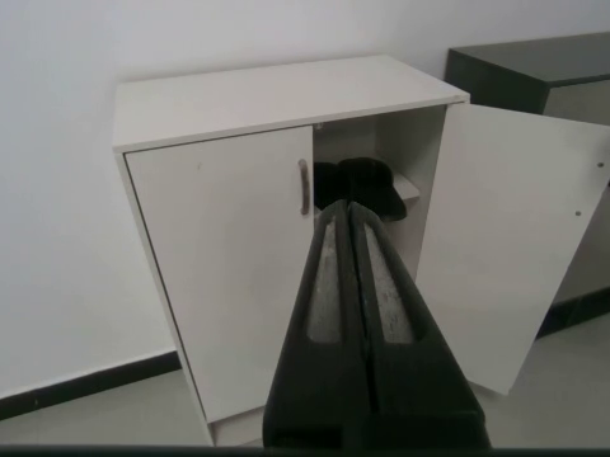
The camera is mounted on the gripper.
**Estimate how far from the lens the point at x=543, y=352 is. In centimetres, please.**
Depth: 103.0 centimetres.

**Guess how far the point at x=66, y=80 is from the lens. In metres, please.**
It's about 0.607 metres away.

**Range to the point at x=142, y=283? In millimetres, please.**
I'd estimate 839 millimetres.

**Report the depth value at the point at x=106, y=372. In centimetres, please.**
It's roughly 93.2 centimetres from the lens.

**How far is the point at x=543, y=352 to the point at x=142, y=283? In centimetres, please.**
About 95.6 centimetres, straight-line.

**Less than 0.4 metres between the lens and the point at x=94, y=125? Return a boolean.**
False

